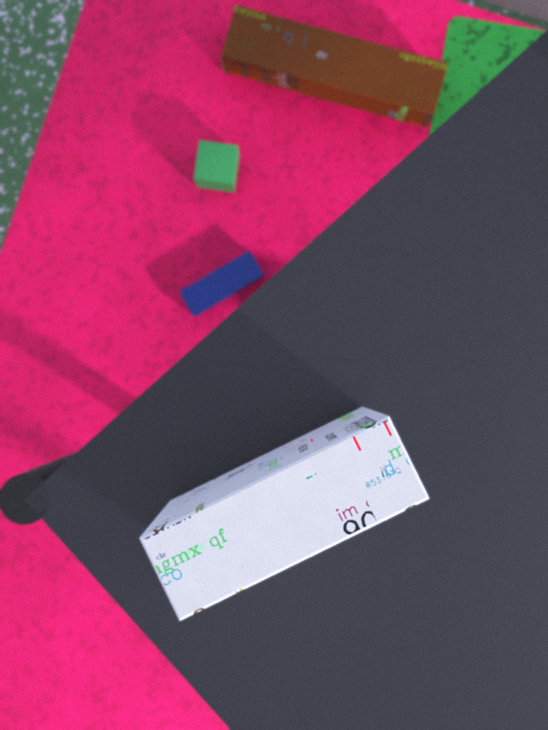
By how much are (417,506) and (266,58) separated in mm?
492

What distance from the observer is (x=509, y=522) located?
315 millimetres

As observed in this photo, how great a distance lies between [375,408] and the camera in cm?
31.5

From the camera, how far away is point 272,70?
68.8 centimetres

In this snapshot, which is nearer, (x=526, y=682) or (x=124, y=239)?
(x=526, y=682)

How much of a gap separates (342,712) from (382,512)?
0.383ft

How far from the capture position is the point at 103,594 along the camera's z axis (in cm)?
71.9

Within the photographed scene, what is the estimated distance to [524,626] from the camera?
0.314 meters

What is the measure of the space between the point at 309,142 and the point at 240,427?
46.9cm

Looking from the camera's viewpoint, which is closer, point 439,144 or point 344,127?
point 439,144

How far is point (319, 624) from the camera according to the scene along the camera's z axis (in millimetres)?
314

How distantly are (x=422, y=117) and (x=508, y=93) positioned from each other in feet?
1.310

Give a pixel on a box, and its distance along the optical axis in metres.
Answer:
(332,66), 0.686 metres

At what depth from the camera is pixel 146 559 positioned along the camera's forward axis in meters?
0.314

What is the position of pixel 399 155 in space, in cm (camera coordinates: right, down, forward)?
(11.2, -18.8, 72.4)

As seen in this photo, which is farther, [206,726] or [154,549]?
[206,726]

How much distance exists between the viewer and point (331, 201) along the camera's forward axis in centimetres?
72.4

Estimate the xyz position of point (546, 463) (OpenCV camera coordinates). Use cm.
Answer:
(10.6, 3.8, 31.5)
